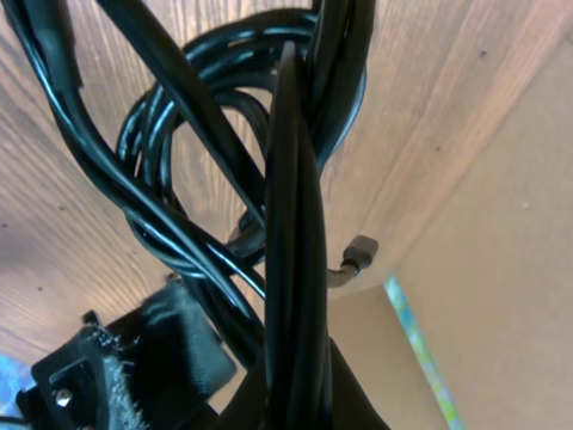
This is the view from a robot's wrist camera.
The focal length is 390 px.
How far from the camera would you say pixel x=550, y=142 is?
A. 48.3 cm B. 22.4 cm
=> A. 48.3 cm
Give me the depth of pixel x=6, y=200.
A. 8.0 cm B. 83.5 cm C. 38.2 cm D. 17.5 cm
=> C. 38.2 cm
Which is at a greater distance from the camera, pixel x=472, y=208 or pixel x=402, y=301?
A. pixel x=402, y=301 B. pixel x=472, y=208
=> A. pixel x=402, y=301
